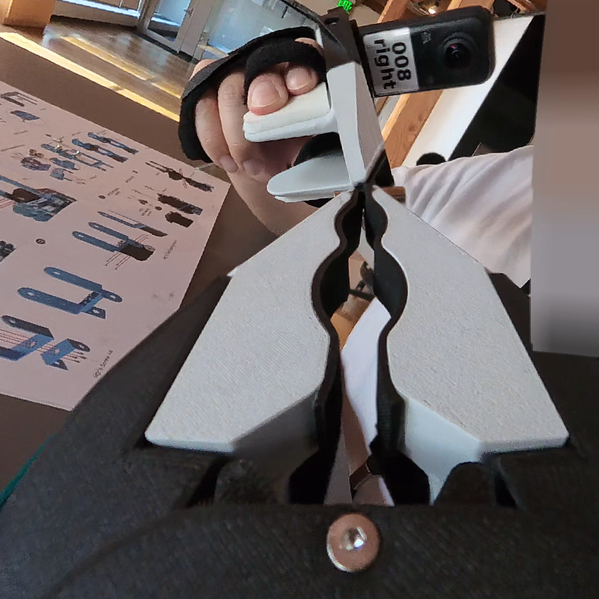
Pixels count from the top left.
Question: closer one? the printed assembly sheet at (x=8, y=218) / the spot at (x=66, y=128)
Answer: printed assembly sheet at (x=8, y=218)

Question: How far into the scene is the spot at (x=76, y=258), counting from the camera, in meters?
Answer: 0.32

Question: Who's farther from the camera here, the spot at (x=137, y=272) or the spot at (x=163, y=365)?
Answer: spot at (x=137, y=272)

Question: Is the separation between the spot at (x=287, y=133) and the camera under 0.08 meters? (yes/no)
Answer: no

